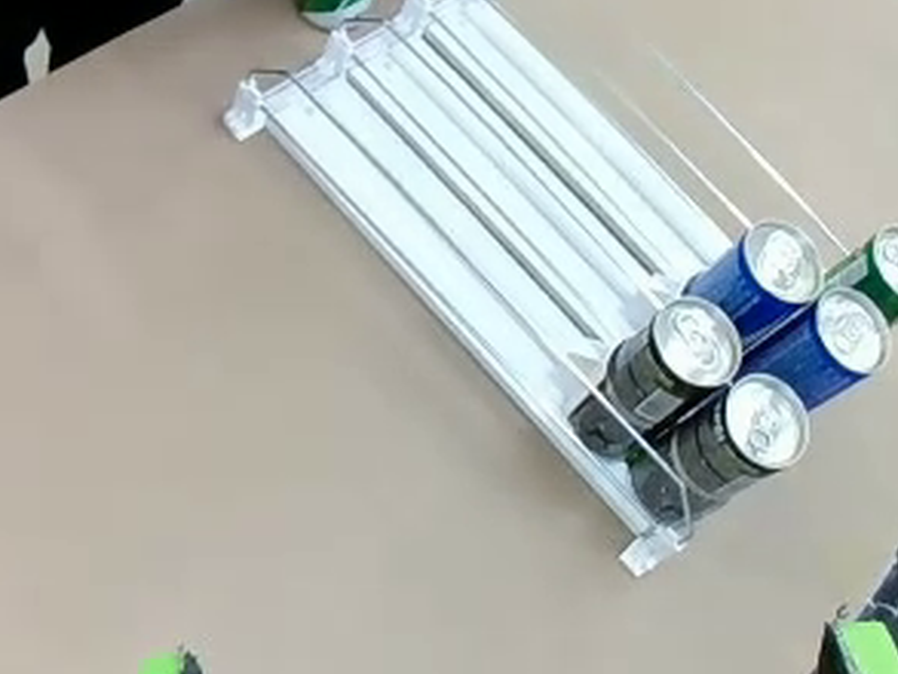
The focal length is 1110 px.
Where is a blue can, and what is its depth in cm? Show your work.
Pixel: (761, 280)
Endpoints: (735, 249), (792, 317)
Span in pixels = sqrt((792 - 735)^2 + (317 - 249)^2) = 89 px
True span ≈ 4.8 cm
Depth = focal length * true span / span in pixels = 1110 * 4.8 / 89 = 59.9 cm
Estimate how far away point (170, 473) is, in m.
0.583
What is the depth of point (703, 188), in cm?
78.0
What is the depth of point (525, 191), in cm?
72.1
